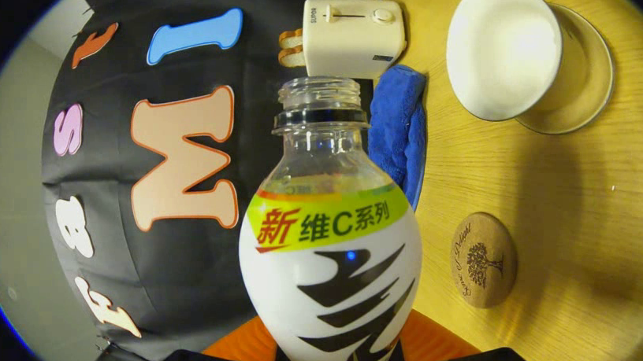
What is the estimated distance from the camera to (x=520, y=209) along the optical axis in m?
0.16

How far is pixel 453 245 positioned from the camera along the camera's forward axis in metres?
0.27

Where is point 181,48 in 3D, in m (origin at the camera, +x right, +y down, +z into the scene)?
(-0.424, -0.449, 0.568)

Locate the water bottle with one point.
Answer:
[330, 256]

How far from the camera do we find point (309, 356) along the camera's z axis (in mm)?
69

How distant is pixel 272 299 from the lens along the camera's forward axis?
0.07 meters

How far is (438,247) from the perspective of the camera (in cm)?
31.2

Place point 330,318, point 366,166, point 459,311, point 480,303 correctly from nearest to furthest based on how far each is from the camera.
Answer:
point 330,318 → point 366,166 → point 480,303 → point 459,311

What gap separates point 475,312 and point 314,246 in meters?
0.26

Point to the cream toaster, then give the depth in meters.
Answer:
(353, 34), 0.353 meters

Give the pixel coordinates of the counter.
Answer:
[593,222]

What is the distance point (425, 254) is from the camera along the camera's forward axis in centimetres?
35.4

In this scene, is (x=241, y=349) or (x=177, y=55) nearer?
(x=241, y=349)

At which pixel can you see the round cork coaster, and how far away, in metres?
(484,259), 0.199 metres

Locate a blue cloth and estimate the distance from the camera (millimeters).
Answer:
[398,129], 384 millimeters

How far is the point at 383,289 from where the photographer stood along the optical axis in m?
0.07

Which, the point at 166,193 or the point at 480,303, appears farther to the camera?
the point at 166,193

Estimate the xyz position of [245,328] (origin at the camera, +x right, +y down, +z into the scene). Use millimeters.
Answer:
(-37, 75, 93)

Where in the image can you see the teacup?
(503, 49)

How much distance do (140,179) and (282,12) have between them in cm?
67.2

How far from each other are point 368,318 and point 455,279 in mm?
259

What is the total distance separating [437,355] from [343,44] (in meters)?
0.47

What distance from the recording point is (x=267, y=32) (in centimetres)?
59.0
